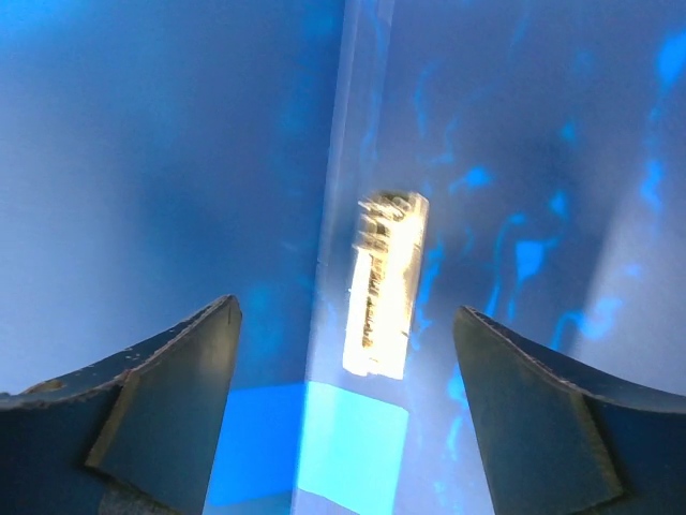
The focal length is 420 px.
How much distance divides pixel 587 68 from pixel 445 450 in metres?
0.205

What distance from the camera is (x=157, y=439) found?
85 mm

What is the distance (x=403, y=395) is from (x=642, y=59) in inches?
7.89

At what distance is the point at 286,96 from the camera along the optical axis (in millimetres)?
249

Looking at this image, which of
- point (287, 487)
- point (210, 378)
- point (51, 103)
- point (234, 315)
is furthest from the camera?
point (51, 103)

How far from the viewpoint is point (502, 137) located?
0.687ft

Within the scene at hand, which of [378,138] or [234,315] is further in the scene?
[378,138]

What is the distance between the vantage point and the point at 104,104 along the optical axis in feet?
0.977

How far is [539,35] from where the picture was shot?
0.201 metres

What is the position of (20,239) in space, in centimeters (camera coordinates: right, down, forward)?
(-26.4, -1.8, 33.5)

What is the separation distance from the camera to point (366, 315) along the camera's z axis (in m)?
0.235

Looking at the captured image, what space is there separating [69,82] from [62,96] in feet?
0.039

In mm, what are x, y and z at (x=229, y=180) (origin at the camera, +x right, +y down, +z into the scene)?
(-74, -51, 265)

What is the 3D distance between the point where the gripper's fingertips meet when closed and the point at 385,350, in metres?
0.092

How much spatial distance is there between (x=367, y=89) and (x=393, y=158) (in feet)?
0.137

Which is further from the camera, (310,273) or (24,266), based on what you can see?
(24,266)

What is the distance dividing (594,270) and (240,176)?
20.4 centimetres

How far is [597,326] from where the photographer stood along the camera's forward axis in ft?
0.654

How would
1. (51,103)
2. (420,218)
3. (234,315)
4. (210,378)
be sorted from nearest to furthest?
1. (210,378)
2. (234,315)
3. (420,218)
4. (51,103)

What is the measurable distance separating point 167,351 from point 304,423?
0.588ft

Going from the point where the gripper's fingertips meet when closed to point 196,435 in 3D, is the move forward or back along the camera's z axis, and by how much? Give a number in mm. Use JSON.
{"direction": "back", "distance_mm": 42}

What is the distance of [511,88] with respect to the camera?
0.678 feet

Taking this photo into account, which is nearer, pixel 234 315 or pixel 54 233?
pixel 234 315

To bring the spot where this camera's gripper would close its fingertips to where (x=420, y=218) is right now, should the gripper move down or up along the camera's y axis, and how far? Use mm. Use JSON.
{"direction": "up", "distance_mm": 43}

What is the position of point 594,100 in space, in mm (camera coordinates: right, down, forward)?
(116, -76, 195)

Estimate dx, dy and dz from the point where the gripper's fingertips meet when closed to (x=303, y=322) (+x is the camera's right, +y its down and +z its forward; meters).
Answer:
(-0.024, 0.017, 0.103)

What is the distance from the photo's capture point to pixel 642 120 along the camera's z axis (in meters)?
0.189
